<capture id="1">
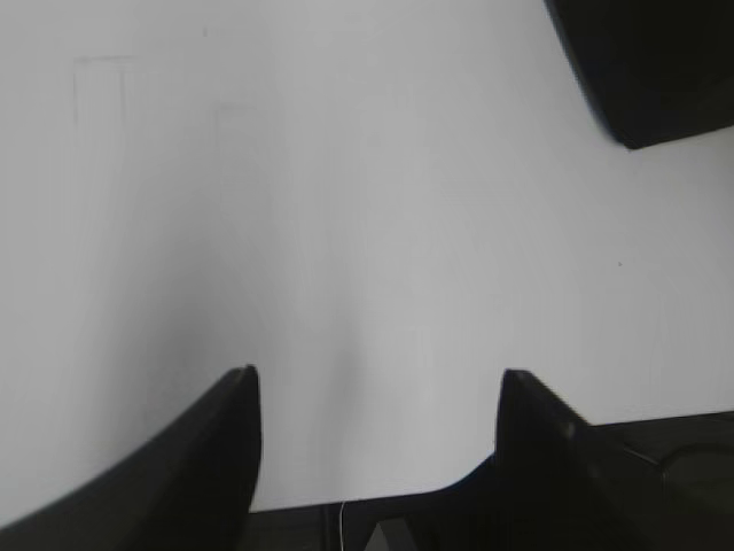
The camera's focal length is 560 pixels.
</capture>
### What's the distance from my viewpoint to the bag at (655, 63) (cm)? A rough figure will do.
27

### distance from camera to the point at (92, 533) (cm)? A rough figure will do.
6

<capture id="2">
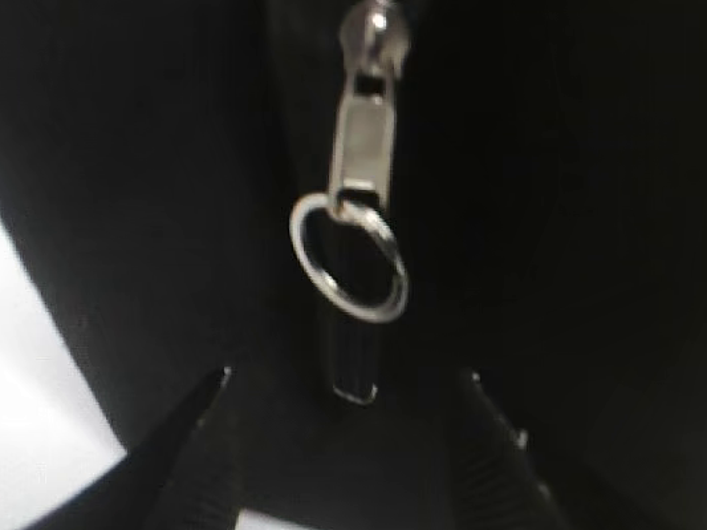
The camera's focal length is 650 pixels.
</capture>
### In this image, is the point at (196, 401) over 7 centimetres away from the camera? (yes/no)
yes

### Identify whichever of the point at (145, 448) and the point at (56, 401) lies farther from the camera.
point at (56, 401)

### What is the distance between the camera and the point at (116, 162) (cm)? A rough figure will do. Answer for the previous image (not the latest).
31

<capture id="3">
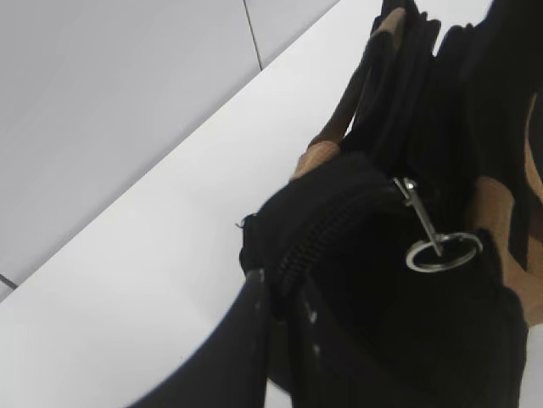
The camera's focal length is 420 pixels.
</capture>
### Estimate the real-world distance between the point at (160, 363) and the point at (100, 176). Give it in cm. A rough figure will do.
22

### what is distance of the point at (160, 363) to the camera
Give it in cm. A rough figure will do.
33

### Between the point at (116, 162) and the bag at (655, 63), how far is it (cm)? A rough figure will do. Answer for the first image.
28

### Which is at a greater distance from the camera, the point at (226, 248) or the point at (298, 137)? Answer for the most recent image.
point at (298, 137)

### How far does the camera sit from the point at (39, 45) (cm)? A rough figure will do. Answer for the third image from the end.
32

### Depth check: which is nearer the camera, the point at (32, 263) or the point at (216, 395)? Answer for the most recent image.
point at (216, 395)

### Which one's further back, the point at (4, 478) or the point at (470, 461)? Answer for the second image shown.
point at (4, 478)

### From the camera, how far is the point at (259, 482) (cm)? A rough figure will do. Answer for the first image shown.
28

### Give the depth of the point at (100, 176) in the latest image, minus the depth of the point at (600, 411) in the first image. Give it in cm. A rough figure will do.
16

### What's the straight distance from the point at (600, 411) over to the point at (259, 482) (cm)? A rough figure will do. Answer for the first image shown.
18

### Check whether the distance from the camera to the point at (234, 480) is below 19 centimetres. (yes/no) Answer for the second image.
yes

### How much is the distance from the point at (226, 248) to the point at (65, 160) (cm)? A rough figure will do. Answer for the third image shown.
19

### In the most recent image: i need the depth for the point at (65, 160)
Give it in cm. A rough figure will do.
41

